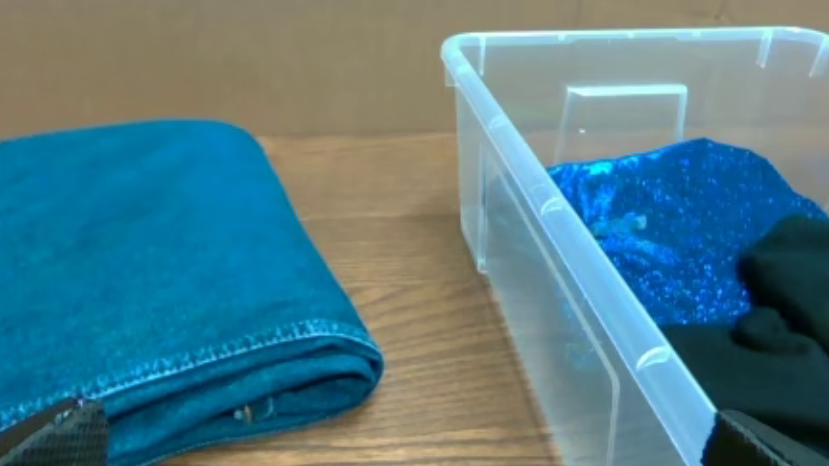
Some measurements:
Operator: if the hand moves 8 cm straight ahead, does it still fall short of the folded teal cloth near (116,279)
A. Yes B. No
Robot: A
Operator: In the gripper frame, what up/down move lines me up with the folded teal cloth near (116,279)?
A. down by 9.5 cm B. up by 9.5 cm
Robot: A
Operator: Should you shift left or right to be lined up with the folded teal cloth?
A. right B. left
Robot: B
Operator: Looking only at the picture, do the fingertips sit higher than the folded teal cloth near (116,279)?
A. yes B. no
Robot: B
